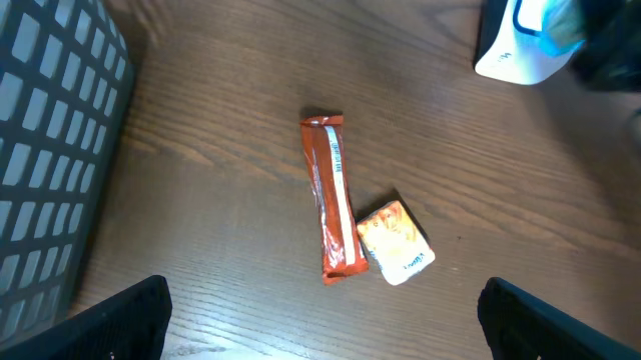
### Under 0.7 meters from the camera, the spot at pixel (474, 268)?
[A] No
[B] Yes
B

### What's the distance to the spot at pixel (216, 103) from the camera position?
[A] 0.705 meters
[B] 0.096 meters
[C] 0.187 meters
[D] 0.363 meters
D

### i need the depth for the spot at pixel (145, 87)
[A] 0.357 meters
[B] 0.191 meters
A

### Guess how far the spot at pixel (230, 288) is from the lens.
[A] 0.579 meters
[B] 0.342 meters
B

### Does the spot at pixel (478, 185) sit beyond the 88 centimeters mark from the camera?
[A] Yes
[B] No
B

